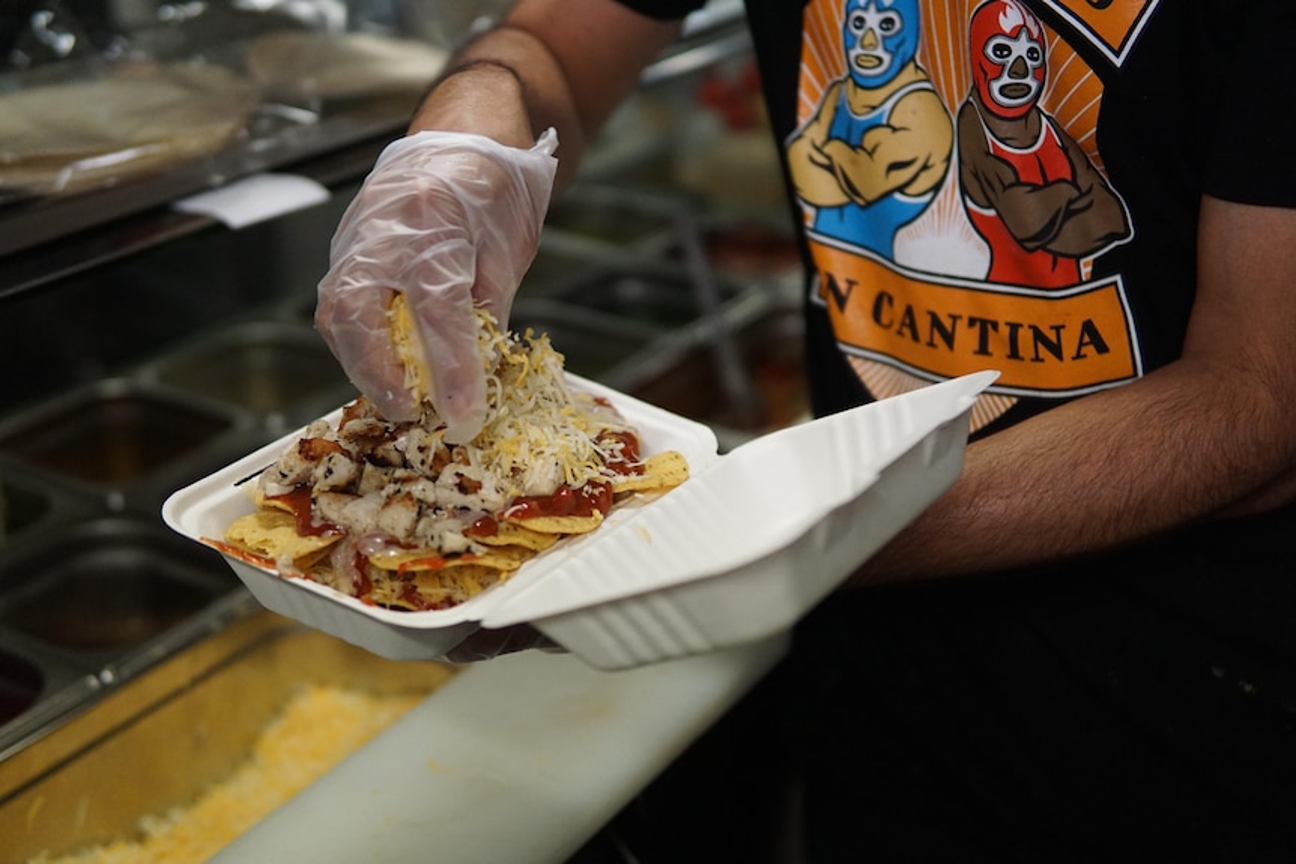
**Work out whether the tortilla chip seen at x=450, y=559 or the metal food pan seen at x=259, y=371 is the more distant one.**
metal food pan

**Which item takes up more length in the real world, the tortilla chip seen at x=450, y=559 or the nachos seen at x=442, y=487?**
nachos

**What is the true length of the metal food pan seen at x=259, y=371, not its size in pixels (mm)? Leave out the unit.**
175

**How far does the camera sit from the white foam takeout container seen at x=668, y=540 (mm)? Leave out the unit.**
835

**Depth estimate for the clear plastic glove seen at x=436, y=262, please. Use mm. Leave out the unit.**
871

